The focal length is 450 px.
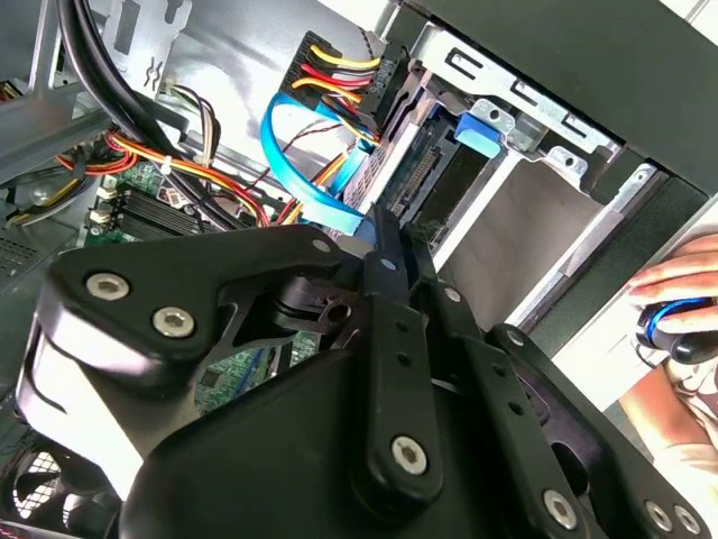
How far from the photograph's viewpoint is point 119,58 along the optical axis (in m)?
0.24

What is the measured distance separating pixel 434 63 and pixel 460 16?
0.049 feet

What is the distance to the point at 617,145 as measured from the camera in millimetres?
154

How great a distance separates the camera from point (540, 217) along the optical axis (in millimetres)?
240

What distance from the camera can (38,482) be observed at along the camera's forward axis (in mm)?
320

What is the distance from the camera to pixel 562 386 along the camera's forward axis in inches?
4.11

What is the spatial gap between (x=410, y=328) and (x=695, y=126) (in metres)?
0.13

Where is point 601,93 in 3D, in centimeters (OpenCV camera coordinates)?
(7.8, -5.6, 14.1)

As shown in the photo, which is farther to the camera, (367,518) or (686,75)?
(686,75)

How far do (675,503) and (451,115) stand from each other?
135 mm

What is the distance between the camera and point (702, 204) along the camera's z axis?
0.16m

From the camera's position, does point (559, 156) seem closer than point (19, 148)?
Yes

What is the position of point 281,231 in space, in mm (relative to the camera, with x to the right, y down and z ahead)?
(-19, -9, 108)

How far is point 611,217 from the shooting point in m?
0.17

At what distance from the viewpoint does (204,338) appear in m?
0.07

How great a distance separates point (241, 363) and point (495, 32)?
1.144ft

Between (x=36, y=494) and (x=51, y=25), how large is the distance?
0.31m

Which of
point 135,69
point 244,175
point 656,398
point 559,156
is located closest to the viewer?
point 559,156

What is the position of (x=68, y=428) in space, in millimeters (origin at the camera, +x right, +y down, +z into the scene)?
(-49, 27, 74)

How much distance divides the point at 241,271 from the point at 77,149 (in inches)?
9.62

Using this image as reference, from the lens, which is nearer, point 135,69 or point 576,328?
point 576,328

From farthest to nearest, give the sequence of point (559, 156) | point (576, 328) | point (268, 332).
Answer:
1. point (576, 328)
2. point (559, 156)
3. point (268, 332)

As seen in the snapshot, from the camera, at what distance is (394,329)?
0.300ft
